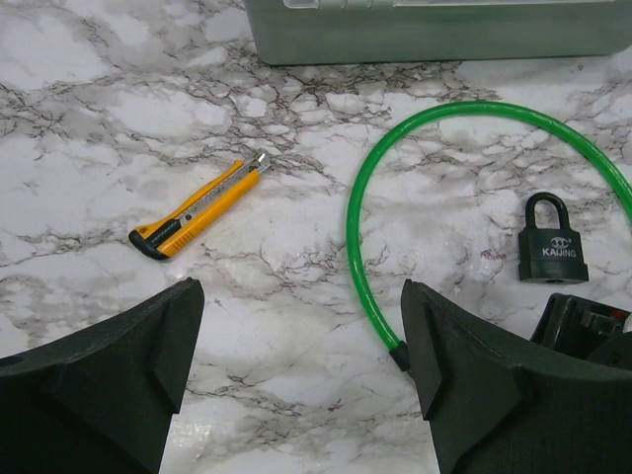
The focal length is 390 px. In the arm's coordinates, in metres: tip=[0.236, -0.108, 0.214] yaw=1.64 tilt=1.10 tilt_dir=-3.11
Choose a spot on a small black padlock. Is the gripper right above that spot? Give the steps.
Small black padlock: at (554, 242)
Going straight down, the gripper lands at: (294, 313)
Error right in the picture: about 0.236 m
Error up in the picture: about 0.062 m
Picture right, in the arm's axes = (cos(yaw), sin(yaw)) = (cos(1.64), sin(1.64)) = (-0.069, 0.998)
Picture up, in the arm's axes = (-sin(yaw), cos(yaw)) = (-0.998, -0.069)
Move = error right * picture right + error up * picture up = 0.236 * (-0.069, 0.998) + 0.062 * (-0.998, -0.069) = (-0.078, 0.231) m
New position = tip + move = (0.236, -0.108) + (-0.078, 0.231) = (0.158, 0.123) m
Distance to move = sqrt((-0.078)^2 + 0.231^2) = 0.244 m
Lined up (within 0.02 m)? 0.244 >= 0.02, so no
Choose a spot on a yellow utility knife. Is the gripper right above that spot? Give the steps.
Yellow utility knife: at (198, 209)
Going straight down, the gripper lands at: (294, 313)
Error right in the picture: about -0.087 m
Error up in the picture: about 0.091 m
Picture right, in the arm's axes = (cos(yaw), sin(yaw)) = (cos(1.64), sin(1.64)) = (-0.069, 0.998)
Picture up, in the arm's axes = (-sin(yaw), cos(yaw)) = (-0.998, -0.069)
Move = error right * picture right + error up * picture up = -0.087 * (-0.069, 0.998) + 0.091 * (-0.998, -0.069) = (-0.085, -0.093) m
New position = tip + move = (0.236, -0.108) + (-0.085, -0.093) = (0.151, -0.201) m
Distance to move = sqrt((-0.085)^2 + (-0.093)^2) = 0.126 m
Lined up (within 0.02 m)? 0.126 >= 0.02, so no
